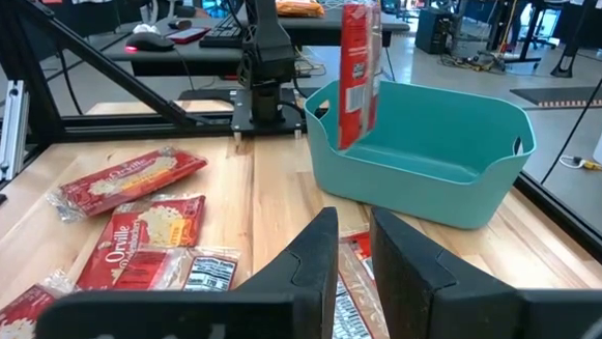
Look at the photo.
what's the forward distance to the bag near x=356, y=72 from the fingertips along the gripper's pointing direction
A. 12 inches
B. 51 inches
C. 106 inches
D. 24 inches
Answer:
A.
